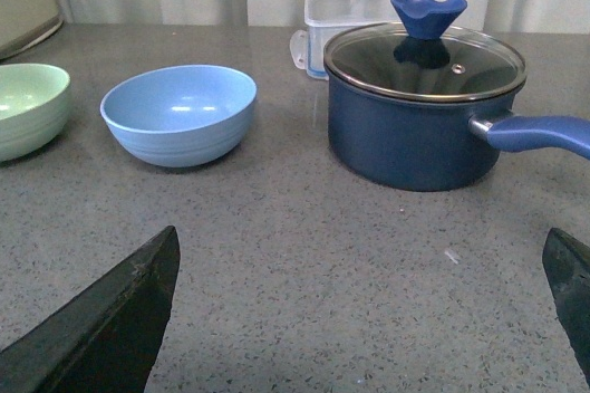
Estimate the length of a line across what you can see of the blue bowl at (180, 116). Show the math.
True size ~ 12.4 cm
Edges: (103, 116), (252, 116)
Size in the image = 252 - 103 = 149 px
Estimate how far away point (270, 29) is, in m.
0.730
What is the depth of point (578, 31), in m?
0.734
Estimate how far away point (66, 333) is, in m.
0.067
